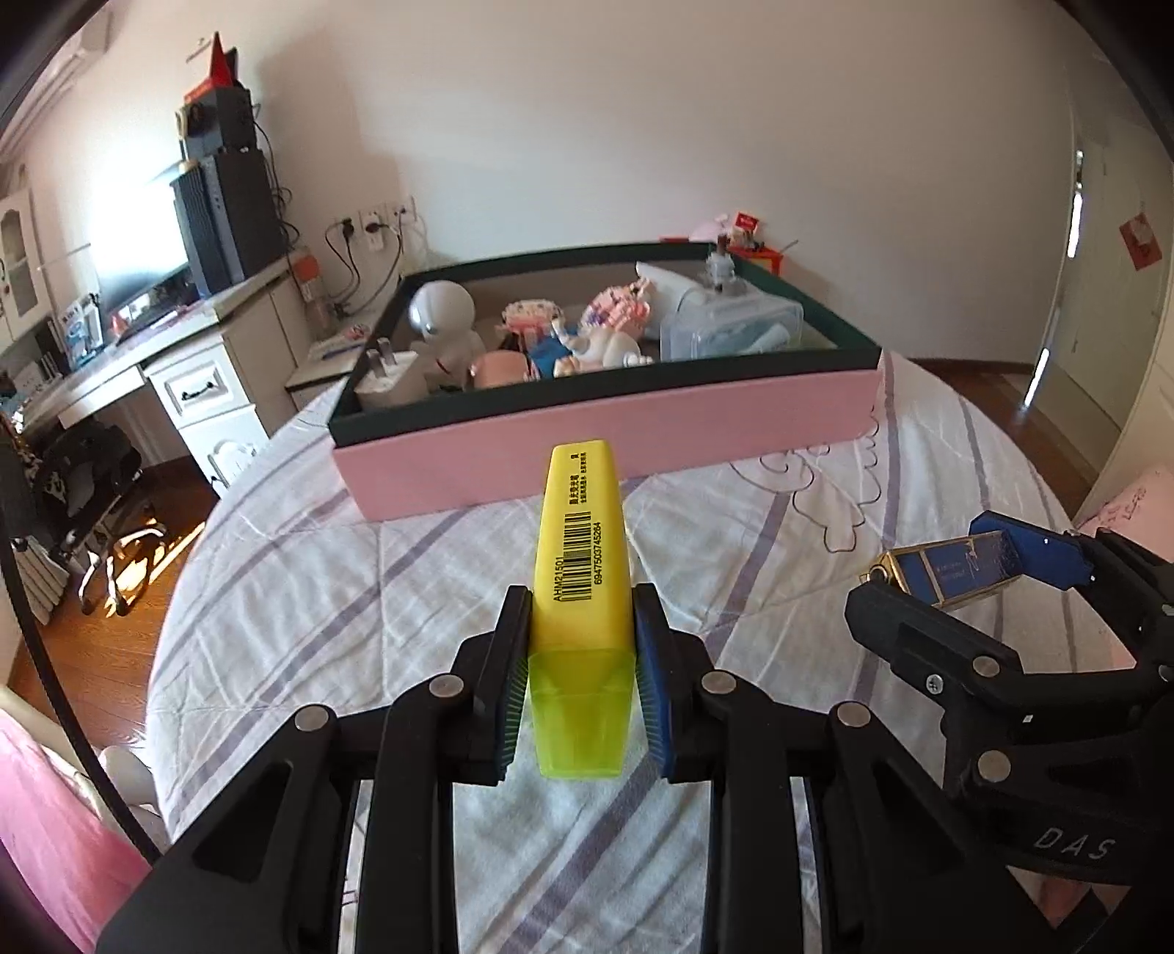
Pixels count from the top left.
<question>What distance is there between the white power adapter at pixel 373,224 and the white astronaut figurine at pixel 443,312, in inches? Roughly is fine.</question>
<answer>46 inches</answer>
